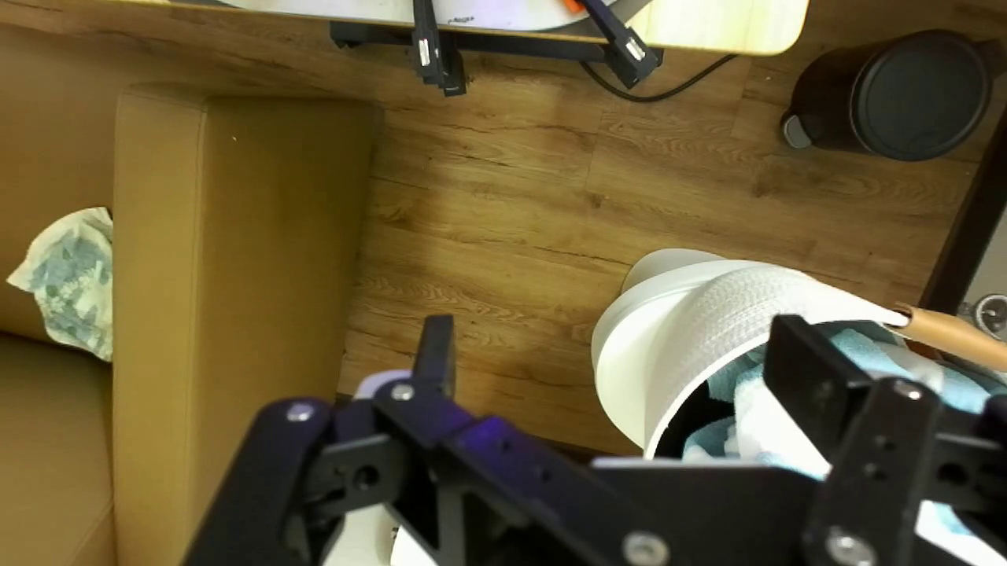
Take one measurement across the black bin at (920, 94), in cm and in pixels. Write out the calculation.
True size ≈ 18.6 cm
Edge pixels: (885, 157), (899, 37)
Size in the image = √((899 − 885)² + (157 − 37)²) = 121 px
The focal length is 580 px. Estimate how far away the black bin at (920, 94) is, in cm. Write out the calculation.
Distance = focal length × true size ÷ size in the image = 580 × 18.6 ÷ 121 = 89.2 cm
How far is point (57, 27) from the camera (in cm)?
131.2
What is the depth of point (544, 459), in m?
0.089
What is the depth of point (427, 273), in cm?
140.3
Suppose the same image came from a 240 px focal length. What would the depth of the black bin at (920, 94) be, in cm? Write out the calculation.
Distance = focal length × true size ÷ size in the image = 240 × 18.6 ÷ 121 = 36.9 cm
